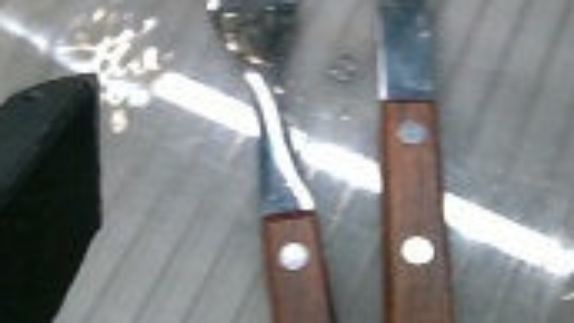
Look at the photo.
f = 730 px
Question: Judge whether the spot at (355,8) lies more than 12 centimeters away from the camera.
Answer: Yes

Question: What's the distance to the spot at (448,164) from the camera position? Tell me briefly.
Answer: Estimated at 18.1 centimeters.

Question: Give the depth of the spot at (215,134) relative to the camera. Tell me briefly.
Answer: Around 18.6 centimeters.

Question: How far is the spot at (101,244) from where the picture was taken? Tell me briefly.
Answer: Around 18.0 centimeters.

